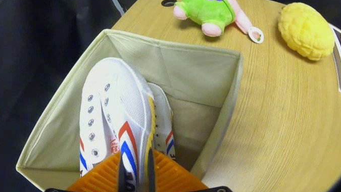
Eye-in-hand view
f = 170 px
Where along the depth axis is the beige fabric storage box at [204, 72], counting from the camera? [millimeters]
about 222 mm
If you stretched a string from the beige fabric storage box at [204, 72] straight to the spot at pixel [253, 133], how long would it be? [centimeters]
about 18.6 cm
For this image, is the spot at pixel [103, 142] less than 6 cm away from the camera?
no
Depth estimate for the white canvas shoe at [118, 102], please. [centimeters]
about 13.5 cm
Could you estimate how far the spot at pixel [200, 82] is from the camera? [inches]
about 9.8 in
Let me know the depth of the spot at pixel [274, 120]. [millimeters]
about 292 mm
